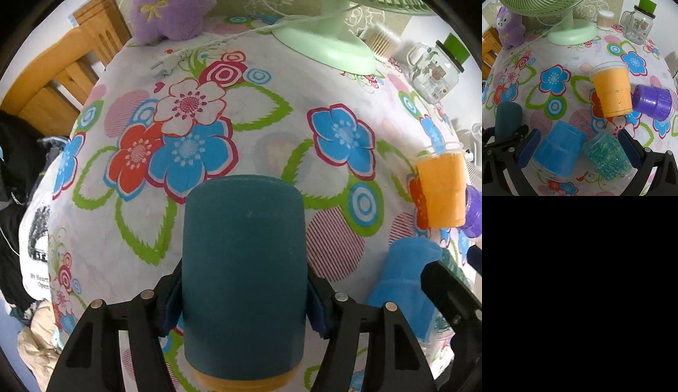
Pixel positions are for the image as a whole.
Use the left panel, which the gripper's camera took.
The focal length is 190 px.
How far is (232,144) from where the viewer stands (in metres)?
0.142

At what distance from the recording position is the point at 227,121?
146mm

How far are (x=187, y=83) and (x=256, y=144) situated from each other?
10.7cm

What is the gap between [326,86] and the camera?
0.158m

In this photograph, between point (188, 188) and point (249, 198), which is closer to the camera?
point (249, 198)

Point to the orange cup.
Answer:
(441, 189)

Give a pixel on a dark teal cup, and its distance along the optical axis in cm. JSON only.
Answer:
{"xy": [244, 277], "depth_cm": 7.4}

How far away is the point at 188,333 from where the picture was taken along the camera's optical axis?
0.078 meters

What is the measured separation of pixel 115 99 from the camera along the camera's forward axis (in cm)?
15.4

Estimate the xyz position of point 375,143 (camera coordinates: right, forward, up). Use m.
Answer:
(0.136, 0.145, 0.069)

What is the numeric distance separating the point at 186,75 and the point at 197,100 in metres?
0.050

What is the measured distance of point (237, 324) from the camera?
0.069m

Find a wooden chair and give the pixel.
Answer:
(60,75)

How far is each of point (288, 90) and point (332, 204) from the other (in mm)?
120

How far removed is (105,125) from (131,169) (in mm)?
81

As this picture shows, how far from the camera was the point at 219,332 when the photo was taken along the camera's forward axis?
0.069m

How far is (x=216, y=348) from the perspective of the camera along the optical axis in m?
0.068

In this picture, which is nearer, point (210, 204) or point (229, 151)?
point (210, 204)

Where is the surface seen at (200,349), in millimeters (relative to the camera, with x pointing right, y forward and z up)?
(-21, 71, -69)

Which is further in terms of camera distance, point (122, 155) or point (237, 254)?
point (122, 155)
